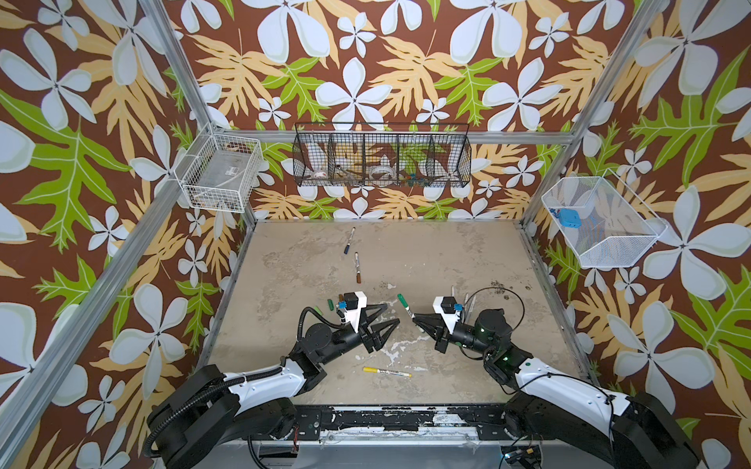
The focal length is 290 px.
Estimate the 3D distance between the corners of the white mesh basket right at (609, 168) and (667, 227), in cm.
24.7
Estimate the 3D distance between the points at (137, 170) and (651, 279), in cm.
122.6
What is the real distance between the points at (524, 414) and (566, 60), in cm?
92.4
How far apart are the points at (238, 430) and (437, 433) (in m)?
0.49
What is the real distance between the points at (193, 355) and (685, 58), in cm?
145.4
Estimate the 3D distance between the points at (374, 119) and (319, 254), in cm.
52.7
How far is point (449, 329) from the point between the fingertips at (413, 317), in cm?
10.7
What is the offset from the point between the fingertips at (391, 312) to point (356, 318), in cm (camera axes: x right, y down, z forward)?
-8.5, -0.3, -7.0
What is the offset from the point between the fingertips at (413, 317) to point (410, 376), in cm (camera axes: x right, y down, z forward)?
0.2, 18.7, 7.6
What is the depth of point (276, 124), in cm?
92.8
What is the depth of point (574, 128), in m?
0.93
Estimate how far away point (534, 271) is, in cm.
108.0
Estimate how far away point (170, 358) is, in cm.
75.8
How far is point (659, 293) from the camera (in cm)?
66.8
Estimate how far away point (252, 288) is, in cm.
102.3
